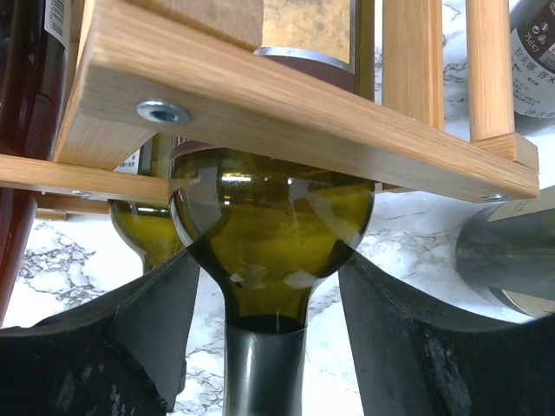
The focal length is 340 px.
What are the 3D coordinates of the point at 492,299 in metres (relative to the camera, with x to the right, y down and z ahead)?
(0.139, 0.058, 0.220)

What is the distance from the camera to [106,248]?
0.991 feet

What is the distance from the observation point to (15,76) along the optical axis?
155mm

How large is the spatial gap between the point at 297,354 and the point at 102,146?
9.1 centimetres

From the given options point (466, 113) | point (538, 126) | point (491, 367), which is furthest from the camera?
point (466, 113)

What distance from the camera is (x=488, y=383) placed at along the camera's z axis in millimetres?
46

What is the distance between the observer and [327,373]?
0.848 feet

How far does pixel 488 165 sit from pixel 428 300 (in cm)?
3.8

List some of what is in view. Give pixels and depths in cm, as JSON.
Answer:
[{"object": "wine bottle", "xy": [273, 225], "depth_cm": 10.0}]

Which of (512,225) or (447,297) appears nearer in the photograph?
(512,225)

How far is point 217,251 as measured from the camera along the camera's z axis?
0.352ft

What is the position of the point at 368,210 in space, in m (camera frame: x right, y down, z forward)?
(0.031, 0.000, 0.118)

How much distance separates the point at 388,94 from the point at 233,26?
0.093m

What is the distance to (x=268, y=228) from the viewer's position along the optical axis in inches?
3.94

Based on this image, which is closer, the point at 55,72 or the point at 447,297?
the point at 55,72

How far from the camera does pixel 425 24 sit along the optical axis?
116mm

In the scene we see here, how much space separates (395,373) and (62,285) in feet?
1.057

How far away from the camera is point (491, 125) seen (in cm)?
10.6
